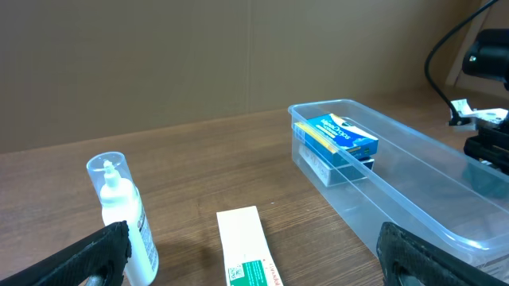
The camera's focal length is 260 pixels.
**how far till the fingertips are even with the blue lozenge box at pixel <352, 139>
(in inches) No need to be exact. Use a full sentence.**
In the gripper's forward direction, the gap from the tips to the blue lozenge box at pixel <352, 139> measures 11in.

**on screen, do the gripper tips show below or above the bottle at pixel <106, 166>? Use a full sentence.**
The gripper tips appear below the bottle at pixel <106, 166> in the frame.

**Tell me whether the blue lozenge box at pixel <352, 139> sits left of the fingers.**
No.

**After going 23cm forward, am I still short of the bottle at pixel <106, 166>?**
No.

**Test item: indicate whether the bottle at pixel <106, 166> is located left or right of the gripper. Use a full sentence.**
To center on the bottle at pixel <106, 166>, the arm must translate left.

